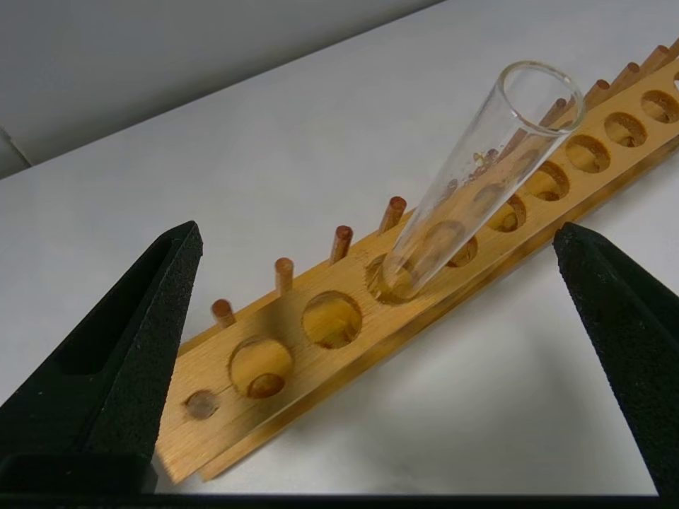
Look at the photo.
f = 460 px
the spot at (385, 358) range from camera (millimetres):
253
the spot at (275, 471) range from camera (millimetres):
224
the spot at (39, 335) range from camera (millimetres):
244
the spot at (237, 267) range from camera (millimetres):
270
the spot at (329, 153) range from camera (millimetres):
313
